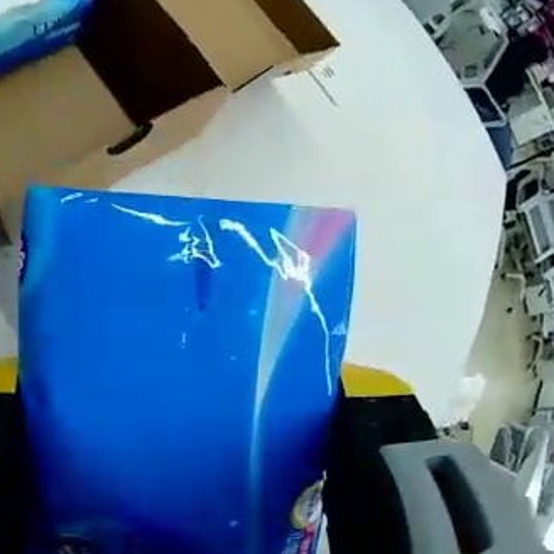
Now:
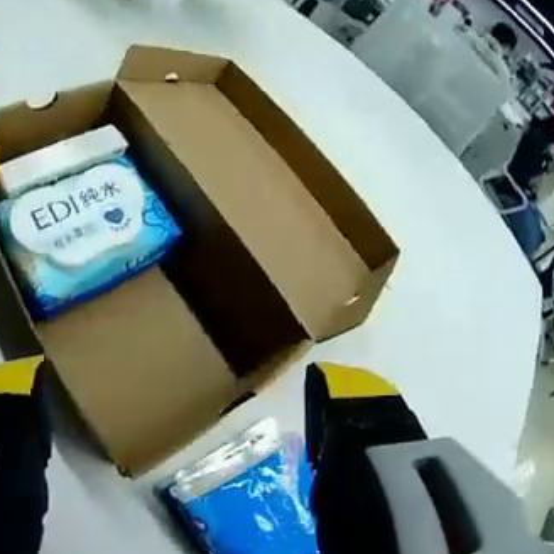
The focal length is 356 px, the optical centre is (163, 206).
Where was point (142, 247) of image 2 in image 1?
[51, 12]
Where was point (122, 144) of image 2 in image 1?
out of view
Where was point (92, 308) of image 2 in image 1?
[2, 84]
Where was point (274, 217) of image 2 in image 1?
out of view
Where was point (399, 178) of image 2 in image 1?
[352, 14]
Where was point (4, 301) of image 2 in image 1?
out of view
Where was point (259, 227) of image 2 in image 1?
out of view
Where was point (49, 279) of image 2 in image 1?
out of view
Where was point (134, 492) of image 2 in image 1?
hidden
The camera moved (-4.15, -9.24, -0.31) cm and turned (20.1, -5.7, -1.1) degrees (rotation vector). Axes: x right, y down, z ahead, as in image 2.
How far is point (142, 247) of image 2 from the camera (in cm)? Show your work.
In image 1: (51, 12)
Lens distortion: too large to triangulate
Depth by eye ≈ 28.0 cm
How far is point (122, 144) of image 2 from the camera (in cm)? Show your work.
In image 1: out of view, so can't triangulate
Depth by eye ≈ 31.8 cm
